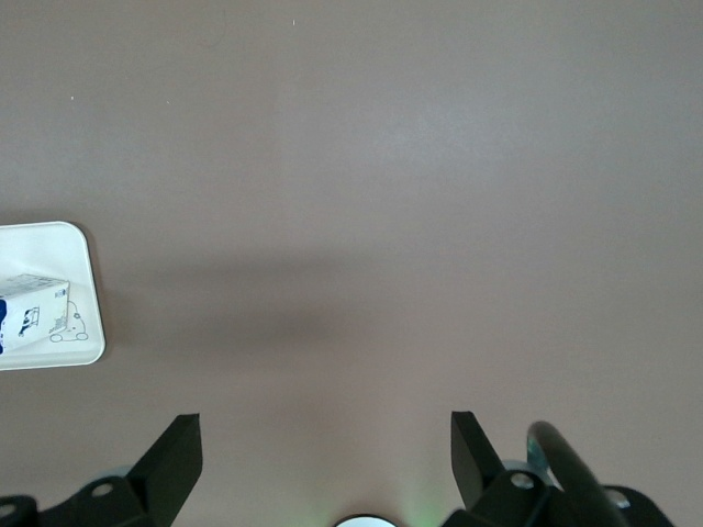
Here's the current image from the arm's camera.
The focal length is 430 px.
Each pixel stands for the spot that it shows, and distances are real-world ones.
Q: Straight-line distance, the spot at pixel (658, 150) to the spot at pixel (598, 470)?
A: 49.5 cm or so.
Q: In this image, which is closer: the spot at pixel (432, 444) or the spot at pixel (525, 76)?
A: It looks like the spot at pixel (525, 76) is nearer.
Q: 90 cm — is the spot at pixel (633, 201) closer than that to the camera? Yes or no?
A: Yes.
